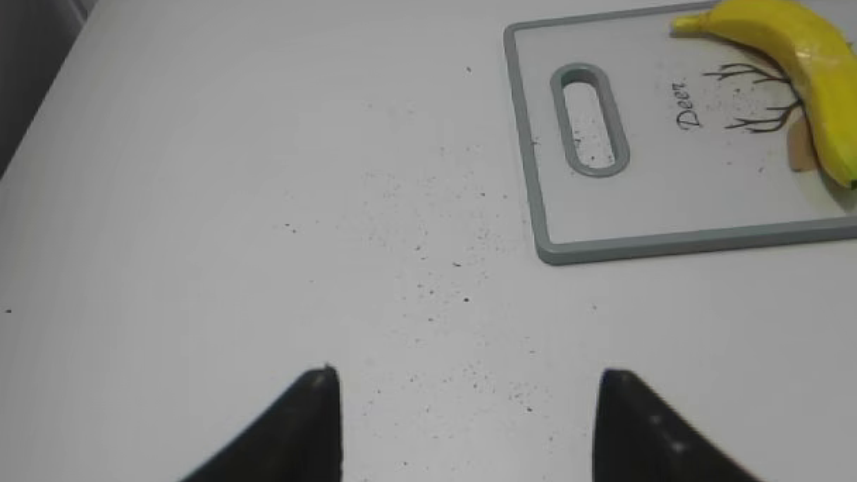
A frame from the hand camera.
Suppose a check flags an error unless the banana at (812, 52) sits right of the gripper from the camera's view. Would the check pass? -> Yes
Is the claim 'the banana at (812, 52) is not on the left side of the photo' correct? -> Yes
